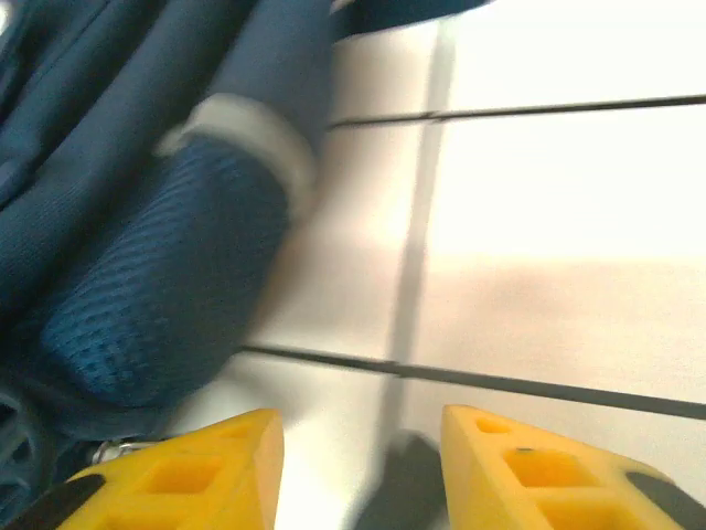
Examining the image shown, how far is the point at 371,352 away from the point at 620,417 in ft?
0.24

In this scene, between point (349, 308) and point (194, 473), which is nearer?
point (194, 473)

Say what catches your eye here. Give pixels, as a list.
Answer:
- padded blue mesh strap (167, 277)

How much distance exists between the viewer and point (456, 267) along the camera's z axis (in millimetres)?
145

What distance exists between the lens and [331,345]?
0.487 ft

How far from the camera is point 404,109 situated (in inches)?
7.02

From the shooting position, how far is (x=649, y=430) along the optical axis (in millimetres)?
112

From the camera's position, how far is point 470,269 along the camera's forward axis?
0.14 metres

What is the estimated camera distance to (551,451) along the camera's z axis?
7.0 centimetres

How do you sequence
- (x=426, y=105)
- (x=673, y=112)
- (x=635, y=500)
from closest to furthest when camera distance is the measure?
(x=635, y=500), (x=673, y=112), (x=426, y=105)

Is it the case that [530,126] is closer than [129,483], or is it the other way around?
[129,483]

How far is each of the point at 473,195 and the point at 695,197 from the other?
6.5cm

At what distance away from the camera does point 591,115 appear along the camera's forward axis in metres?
0.15

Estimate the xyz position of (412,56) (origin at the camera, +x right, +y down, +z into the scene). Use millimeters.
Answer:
(26, -92, 188)

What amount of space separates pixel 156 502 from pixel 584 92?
0.17 meters

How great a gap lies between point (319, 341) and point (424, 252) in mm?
48

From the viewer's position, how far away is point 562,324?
128 mm

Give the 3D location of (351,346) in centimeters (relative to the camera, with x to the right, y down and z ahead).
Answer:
(0.0, 2.6, 14.6)
